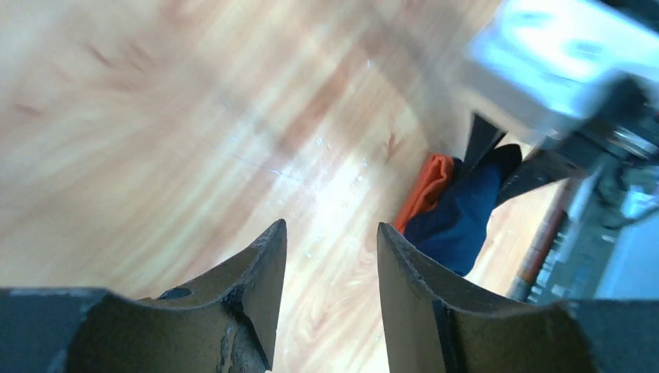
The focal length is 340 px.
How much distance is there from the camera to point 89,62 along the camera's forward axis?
0.508 feet

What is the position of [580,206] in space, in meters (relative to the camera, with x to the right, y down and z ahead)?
(0.297, 0.020, 0.403)

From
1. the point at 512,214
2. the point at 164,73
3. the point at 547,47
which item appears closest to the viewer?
the point at 547,47

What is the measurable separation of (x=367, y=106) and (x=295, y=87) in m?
0.055

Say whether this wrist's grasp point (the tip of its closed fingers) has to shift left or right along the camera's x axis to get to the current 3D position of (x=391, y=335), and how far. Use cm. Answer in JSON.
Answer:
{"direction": "right", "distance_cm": 2.0}

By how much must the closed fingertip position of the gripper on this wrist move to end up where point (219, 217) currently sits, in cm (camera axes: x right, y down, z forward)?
(-6.5, -0.1, 4.1)

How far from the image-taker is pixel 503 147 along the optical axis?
215mm

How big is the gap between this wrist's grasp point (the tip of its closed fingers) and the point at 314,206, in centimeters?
7.3

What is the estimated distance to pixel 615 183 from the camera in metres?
0.433

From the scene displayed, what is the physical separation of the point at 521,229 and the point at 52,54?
38.8 cm

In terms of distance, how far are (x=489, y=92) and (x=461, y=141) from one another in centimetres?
16.8

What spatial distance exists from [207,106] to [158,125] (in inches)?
1.07

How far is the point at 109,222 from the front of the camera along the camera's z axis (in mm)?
164

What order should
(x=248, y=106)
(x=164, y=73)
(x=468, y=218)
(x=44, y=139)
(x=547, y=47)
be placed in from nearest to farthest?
(x=547, y=47)
(x=44, y=139)
(x=164, y=73)
(x=248, y=106)
(x=468, y=218)

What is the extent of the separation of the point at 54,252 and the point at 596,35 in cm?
23.3

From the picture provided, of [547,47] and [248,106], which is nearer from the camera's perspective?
[547,47]

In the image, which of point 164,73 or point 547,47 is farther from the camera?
point 164,73

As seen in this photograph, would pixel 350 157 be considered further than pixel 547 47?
Yes

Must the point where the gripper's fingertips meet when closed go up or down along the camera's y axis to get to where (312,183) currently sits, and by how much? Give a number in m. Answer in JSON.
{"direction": "up", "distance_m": 0.021}

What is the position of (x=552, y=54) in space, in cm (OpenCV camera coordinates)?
(6.9, -4.4, 10.7)

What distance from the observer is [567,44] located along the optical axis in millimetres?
107

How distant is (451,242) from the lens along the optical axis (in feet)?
0.727

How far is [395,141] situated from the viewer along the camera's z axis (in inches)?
9.86

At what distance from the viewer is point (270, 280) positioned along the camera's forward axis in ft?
0.333

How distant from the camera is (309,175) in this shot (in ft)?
0.713

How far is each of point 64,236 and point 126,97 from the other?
0.072 metres

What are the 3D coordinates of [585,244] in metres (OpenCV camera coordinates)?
(0.312, 0.068, 0.415)
